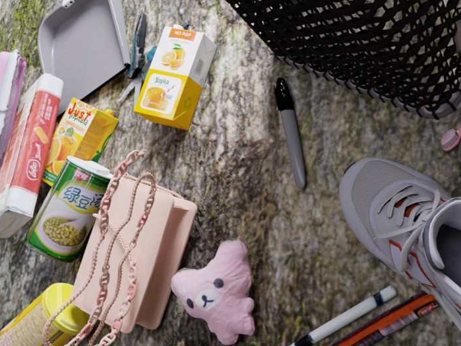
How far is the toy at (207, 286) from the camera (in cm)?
62.3
